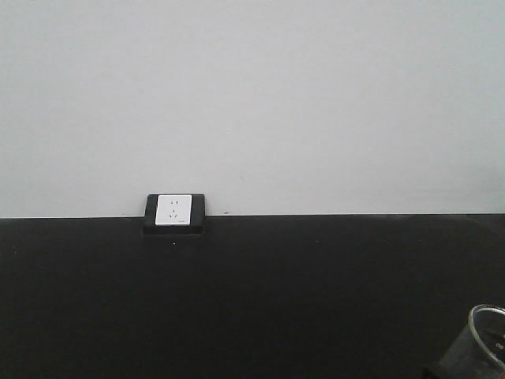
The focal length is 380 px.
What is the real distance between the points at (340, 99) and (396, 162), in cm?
23.6
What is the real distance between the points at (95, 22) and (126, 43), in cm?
7.3
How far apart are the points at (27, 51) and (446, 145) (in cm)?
103.5
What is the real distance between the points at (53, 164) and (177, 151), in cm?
32.4
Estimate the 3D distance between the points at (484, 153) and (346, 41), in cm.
47.2
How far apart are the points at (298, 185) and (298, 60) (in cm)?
32.0
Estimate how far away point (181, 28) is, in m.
0.859
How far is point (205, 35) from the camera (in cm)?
86.7
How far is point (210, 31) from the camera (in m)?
0.866
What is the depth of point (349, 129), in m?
0.961
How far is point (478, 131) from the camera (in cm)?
97.4
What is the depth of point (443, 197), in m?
1.062
